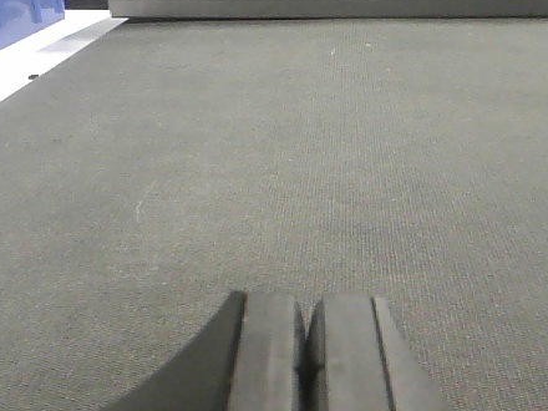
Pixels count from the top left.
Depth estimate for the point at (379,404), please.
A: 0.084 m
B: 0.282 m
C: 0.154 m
A
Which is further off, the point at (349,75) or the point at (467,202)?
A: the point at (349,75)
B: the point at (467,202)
A
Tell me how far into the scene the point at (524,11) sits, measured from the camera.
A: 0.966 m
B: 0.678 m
A
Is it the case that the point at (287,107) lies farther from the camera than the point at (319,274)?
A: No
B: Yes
B
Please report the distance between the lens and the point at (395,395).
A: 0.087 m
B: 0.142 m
A
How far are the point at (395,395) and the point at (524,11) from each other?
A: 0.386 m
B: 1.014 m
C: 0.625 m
B
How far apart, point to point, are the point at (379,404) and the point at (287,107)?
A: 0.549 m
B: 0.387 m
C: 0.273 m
A
